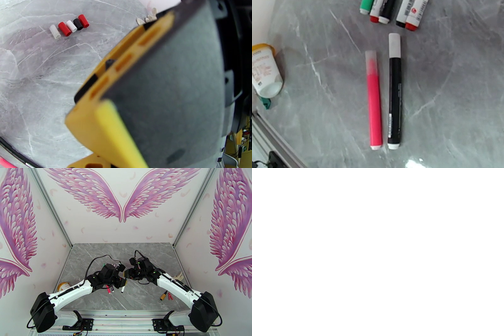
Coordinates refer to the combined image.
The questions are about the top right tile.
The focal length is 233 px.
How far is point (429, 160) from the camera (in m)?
0.249
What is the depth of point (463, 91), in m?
0.224
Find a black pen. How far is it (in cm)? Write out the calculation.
Location: (394, 90)
Endpoints: (394, 149), (395, 33)
Size in the image = √((395 − 394)² + (149 − 33)²) = 116 px
True size ≈ 14.4 cm
Depth = focal length × true size / size in the image = 233 × 14.4 / 116 = 28.9 cm
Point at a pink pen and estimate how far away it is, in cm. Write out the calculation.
Location: (373, 100)
Endpoints: (371, 50), (376, 149)
Size in the image = √((376 − 371)² + (149 − 50)²) = 99 px
True size ≈ 13.3 cm
Depth = focal length × true size / size in the image = 233 × 13.3 / 99 = 31.3 cm
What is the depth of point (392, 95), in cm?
27.9
